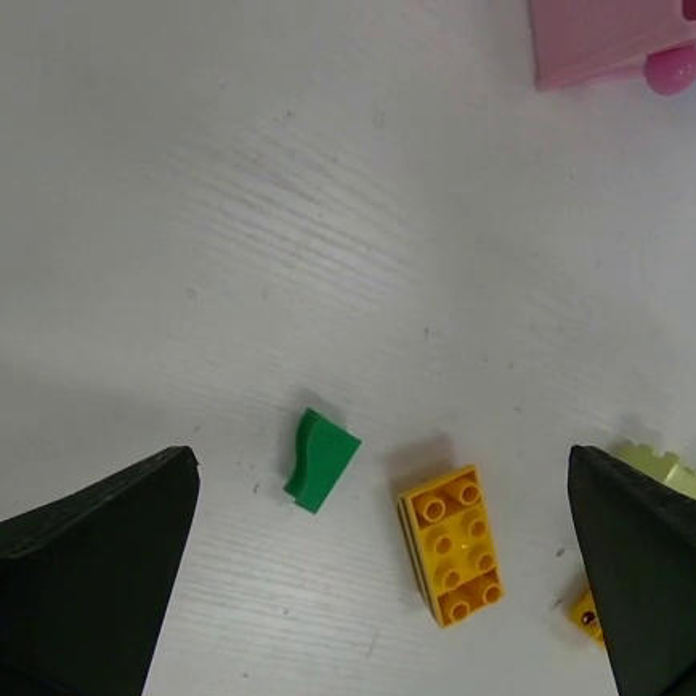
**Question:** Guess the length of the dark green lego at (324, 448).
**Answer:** Maybe 3.1 cm.

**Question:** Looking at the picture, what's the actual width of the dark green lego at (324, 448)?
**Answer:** Probably around 1.9 cm.

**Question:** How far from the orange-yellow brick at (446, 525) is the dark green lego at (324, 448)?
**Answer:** About 6.0 cm apart.

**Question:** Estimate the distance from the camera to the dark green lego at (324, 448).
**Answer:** 22.3 cm from the camera.

